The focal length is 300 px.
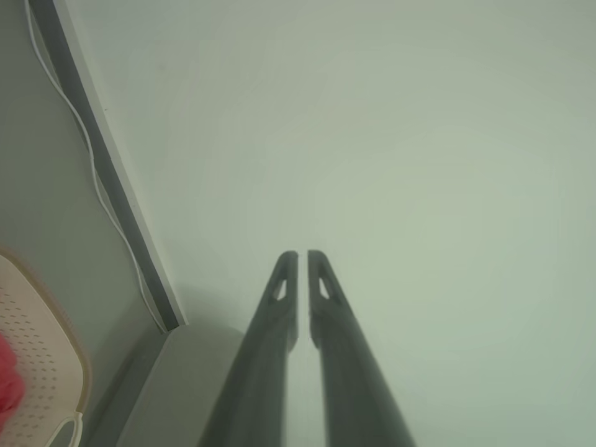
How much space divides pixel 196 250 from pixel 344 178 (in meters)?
0.428

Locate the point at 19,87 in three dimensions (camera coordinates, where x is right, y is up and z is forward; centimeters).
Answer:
(-48.5, 23.7, 52.7)

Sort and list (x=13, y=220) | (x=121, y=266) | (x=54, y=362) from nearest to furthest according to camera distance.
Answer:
(x=54, y=362) < (x=13, y=220) < (x=121, y=266)

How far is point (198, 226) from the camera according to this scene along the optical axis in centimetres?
76.7

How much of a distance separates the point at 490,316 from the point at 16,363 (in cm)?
102.3

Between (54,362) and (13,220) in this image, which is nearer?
(54,362)

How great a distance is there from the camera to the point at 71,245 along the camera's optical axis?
0.618 m

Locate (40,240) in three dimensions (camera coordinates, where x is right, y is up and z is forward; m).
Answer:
(-0.466, -0.031, 0.547)

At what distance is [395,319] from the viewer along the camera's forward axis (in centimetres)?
85.0

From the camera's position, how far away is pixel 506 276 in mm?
739

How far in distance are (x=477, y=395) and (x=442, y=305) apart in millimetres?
461

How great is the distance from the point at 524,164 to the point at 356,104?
37.4 cm

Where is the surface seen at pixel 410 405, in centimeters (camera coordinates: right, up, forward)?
(41.1, -66.2, 104.5)

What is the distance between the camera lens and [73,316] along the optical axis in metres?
0.605

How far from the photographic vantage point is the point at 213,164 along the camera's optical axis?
682 mm

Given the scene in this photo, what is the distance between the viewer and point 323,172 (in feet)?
2.180

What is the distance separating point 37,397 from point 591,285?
3.847 ft

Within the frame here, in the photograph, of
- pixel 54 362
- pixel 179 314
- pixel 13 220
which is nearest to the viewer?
pixel 54 362

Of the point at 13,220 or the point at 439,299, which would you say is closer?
the point at 13,220

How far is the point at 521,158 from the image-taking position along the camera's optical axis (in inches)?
23.66

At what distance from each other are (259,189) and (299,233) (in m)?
0.145

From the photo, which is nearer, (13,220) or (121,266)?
(13,220)

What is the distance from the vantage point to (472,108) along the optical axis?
0.568 m
